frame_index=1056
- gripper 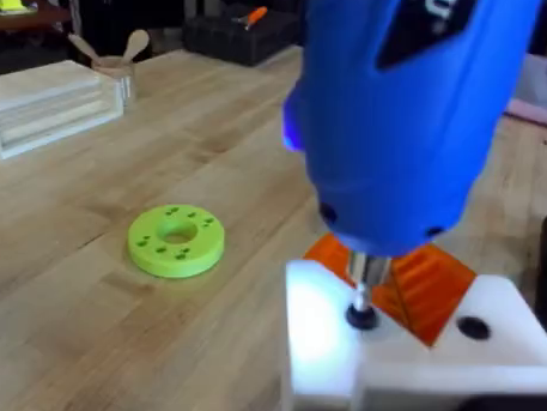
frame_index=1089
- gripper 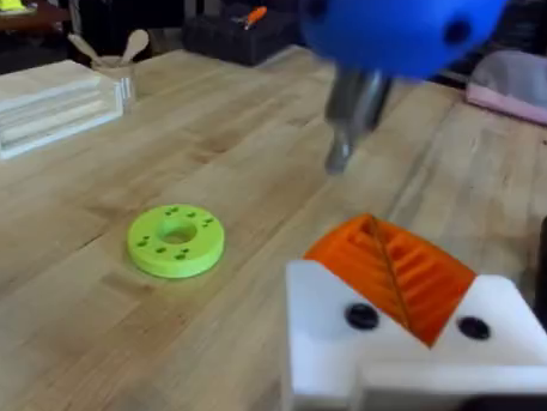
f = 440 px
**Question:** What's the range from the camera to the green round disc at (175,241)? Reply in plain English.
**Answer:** 41.4 cm or so.

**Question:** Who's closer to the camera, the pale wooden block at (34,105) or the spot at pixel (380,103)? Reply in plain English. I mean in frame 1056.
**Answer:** The spot at pixel (380,103) is nearer.

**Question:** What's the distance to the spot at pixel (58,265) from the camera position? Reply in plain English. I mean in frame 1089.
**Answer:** The depth is 38.2 cm.

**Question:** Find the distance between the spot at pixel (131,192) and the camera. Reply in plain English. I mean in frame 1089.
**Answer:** The camera is 48.3 cm from the spot at pixel (131,192).

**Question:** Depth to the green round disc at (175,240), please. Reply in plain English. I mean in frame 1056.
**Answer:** About 41.5 cm.

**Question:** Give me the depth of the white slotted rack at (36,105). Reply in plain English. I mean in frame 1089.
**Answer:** Close to 54.2 cm.

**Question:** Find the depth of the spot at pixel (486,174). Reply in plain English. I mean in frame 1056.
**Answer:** 60.2 cm, roughly.

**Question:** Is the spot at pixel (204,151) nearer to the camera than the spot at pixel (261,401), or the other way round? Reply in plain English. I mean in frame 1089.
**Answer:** I'd say the spot at pixel (261,401).

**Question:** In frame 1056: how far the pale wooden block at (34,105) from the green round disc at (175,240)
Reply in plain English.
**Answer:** Estimated: 28.7 cm.

